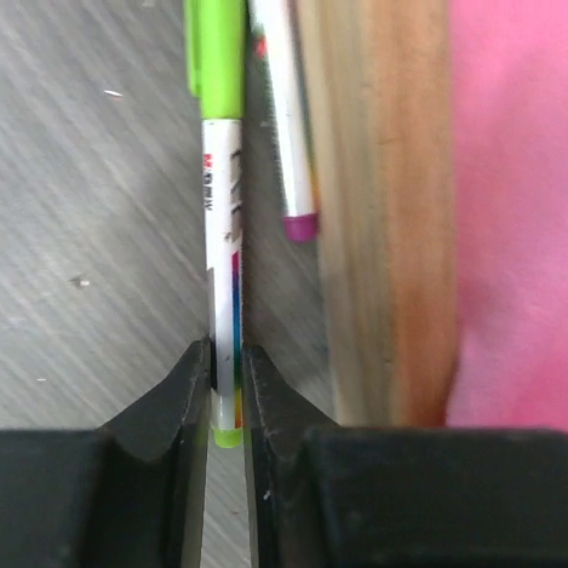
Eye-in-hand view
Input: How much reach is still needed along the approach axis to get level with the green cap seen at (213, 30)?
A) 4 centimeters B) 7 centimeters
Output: A
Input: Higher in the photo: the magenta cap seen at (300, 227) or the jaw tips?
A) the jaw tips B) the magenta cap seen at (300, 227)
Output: B
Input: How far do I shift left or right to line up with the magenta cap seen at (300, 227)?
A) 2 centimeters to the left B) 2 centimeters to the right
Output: B
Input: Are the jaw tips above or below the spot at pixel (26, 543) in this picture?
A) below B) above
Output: B
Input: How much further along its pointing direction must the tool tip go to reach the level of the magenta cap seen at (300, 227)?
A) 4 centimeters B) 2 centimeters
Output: B
